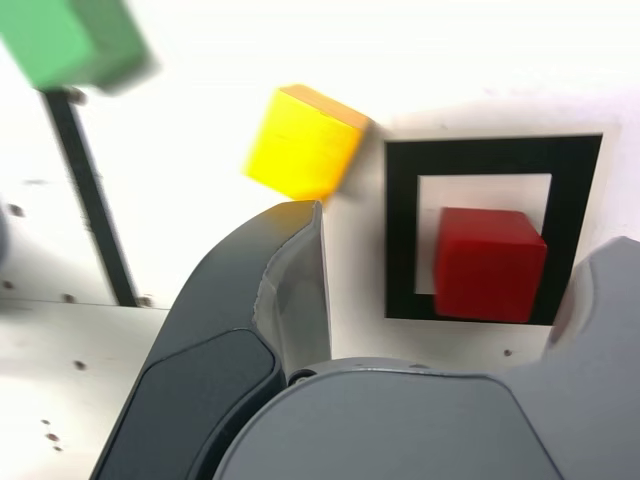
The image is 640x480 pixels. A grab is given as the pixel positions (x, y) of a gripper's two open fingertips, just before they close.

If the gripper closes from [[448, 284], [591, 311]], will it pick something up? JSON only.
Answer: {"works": false, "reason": "finger_hits_object"}

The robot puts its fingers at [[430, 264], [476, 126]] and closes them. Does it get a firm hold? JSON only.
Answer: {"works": false, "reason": "finger_hits_object"}

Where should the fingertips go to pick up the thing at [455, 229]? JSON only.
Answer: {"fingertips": [[400, 238], [555, 258]]}

